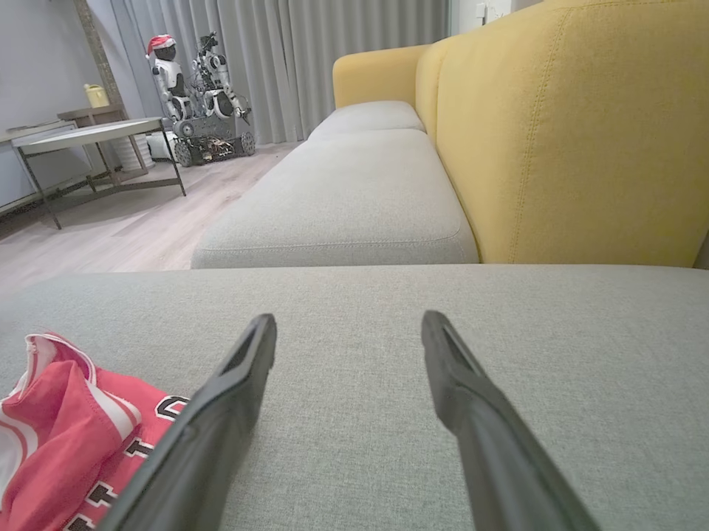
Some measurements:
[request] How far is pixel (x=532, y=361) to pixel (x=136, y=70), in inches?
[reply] The real-world distance between pixel (x=532, y=361) and pixel (x=136, y=70) is approximately 174.9 inches.
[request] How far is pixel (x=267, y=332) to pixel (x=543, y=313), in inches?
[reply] The real-world distance between pixel (x=267, y=332) and pixel (x=543, y=313) is approximately 13.1 inches.
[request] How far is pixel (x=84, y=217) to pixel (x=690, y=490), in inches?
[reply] The real-world distance between pixel (x=84, y=217) and pixel (x=690, y=490) is approximately 106.9 inches.
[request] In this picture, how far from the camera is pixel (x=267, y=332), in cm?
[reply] In camera coordinates, pixel (x=267, y=332) has a depth of 9.9 centimetres.
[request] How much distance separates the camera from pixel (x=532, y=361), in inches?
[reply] Pixel (x=532, y=361) appears at a camera distance of 11.8 inches.
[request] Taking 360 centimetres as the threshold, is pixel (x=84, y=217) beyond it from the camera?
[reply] No.
